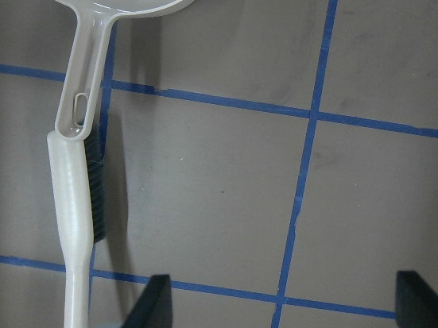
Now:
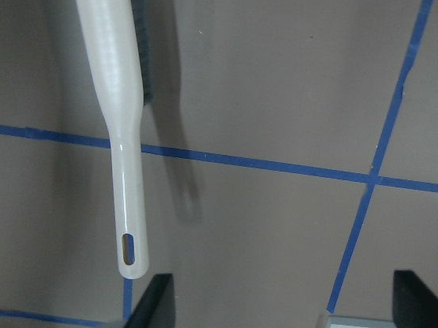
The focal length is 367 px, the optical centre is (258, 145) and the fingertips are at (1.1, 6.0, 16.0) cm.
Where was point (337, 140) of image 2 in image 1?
[248, 268]
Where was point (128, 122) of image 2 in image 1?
[80, 259]
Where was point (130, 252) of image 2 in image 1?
out of view
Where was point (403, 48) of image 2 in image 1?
[291, 199]
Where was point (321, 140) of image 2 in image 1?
[236, 268]
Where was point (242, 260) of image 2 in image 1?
out of view
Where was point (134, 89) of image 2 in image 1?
[86, 235]
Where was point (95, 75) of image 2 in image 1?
[60, 226]
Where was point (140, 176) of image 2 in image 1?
[86, 299]
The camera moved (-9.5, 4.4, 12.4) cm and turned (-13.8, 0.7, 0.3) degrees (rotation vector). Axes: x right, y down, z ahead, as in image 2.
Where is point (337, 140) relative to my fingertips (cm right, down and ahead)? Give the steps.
Same point in image 1: (248, 268)
Lens distortion: small
Without the rotation = (248, 268) rotated by (13.8, -0.7, -0.3) degrees = (244, 175)
Parallax in x = 244 - 337 = -93 px
Pixels from centre = 244 - 258 = -14 px
Depth = (focal length × move right - pixels from centre × move ahead) / parallax = (367 × (-9.5) - (-14) × 12.4) / (-93) = (-3486.5 - (-173.6)) / (-93) = -3312.9 / (-93) = 35.6 cm
Right of the camera = (x - centre x) × depth / focal length = (337 - 258) × 35.6 / 367 = 7.7 cm
Down from the camera = (y - centre y) × depth / focal length = (140 - 145) × 35.6 / 367 = -0.5 cm
Offset = (right, down, depth) - fingertips = (7.7, -0.5, 35.6) - (1.1, 6.0, 16.0) = (6.6, -6.5, 19.6) cm
Would the fingertips close on that exact spot? no
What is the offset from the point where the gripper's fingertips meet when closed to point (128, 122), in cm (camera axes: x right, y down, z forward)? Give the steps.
Same point in image 1: (80, 259)
Lens distortion: small
Without the rotation = (80, 259) rotated by (13.8, -0.7, -0.3) degrees = (83, 168)
Parallax in y = 168 - 122 = 46 px
Pixels from centre = 168 - 145 = 23 px
Depth = (focal length × move down - pixels from centre × move ahead) / parallax = (367 × 4.4 - 23 × 12.4) / 46 = (1614.8 - 285.2) / 46 = 1329.6 / 46 = 28.9 cm
Right of the camera = (x - centre x) × depth / focal length = (128 - 258) × 28.9 / 367 = -10.2 cm
Down from the camera = (y - centre y) × depth / focal length = (122 - 145) × 28.9 / 367 = -1.8 cm
Offset = (right, down, depth) - fingertips = (-10.2, -1.8, 28.9) - (1.1, 6.0, 16.0) = (-11.3, -7.8, 12.9) cm
Would the fingertips close on that exact spot? no
